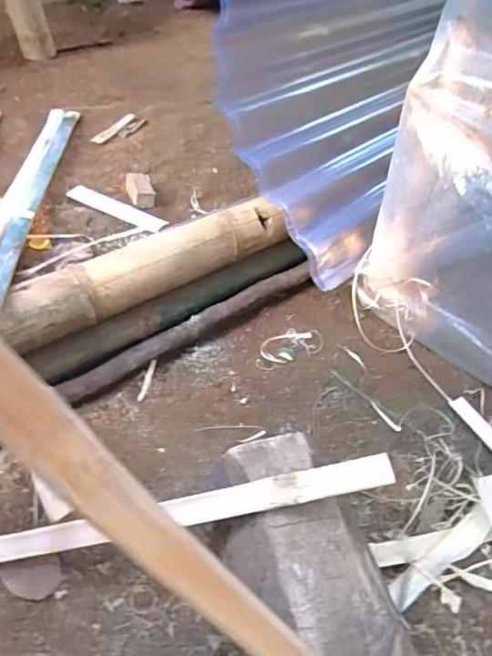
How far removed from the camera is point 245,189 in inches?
34.53

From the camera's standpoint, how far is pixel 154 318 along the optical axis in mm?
749

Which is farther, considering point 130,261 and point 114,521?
point 130,261

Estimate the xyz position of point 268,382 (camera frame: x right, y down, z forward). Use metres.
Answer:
(0.032, 0.077, 0.722)

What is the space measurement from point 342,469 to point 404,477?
0.213 m

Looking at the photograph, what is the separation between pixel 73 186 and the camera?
0.862 m

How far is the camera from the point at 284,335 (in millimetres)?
778

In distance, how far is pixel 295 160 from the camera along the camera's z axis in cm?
81.0

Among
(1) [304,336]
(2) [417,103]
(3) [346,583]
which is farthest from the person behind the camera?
(1) [304,336]

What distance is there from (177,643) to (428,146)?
602mm

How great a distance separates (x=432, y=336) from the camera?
0.745 metres

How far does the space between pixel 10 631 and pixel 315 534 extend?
31.6 cm

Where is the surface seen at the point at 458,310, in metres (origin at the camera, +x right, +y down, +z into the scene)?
(0.287, -0.024, 0.687)

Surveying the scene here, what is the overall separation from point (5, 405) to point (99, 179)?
0.797 metres

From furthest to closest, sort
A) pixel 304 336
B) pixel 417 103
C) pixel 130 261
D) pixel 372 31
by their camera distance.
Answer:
pixel 372 31 > pixel 304 336 > pixel 130 261 > pixel 417 103

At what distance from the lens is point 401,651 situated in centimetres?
39.5

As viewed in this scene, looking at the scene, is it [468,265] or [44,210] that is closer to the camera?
[468,265]

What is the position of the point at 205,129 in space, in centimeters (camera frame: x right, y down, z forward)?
(-8.1, -39.7, 101.9)

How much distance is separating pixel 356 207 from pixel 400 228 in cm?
9.8

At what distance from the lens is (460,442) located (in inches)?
25.36

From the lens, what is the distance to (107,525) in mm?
185

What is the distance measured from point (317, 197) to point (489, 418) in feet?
1.326

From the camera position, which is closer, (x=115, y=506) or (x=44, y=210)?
(x=115, y=506)
